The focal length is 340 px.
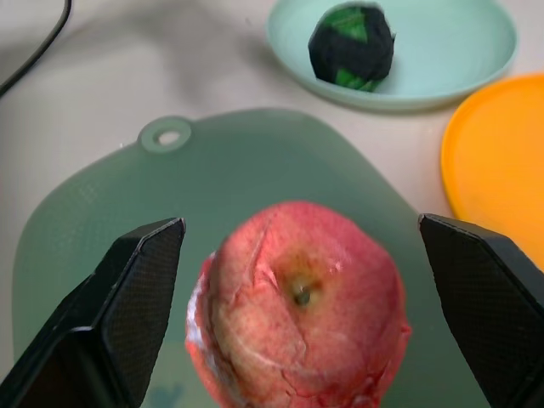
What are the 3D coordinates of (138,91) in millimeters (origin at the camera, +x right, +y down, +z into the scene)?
(-108, -94, 279)

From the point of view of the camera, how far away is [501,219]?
0.191 m

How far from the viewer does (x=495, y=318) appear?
2.64 inches

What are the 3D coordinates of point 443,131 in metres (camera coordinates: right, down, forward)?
(0.125, -0.052, 0.236)

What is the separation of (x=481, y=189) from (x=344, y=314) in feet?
0.538

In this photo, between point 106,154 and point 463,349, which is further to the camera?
point 106,154

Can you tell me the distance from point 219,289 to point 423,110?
222mm

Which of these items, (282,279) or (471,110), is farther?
(471,110)

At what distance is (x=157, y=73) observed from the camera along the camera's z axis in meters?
0.292

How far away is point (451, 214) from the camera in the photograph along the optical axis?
0.652 ft

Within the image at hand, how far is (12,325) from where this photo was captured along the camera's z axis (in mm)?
169

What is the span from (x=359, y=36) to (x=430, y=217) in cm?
19.1

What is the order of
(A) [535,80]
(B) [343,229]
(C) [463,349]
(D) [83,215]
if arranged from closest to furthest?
(C) [463,349] → (B) [343,229] → (D) [83,215] → (A) [535,80]

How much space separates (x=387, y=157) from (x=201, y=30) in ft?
0.750

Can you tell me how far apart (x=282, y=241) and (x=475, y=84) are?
23.0 cm

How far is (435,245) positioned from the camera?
88mm

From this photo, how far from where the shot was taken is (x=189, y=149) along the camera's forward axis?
235mm

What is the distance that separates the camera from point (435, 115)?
245mm

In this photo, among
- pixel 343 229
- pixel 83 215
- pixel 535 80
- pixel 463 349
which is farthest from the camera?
pixel 535 80

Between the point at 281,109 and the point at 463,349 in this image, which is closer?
the point at 463,349

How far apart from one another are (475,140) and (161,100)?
23.5 centimetres

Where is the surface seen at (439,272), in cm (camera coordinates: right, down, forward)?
(4.5, 1.8, 8.6)

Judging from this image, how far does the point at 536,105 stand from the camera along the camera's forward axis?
242 mm
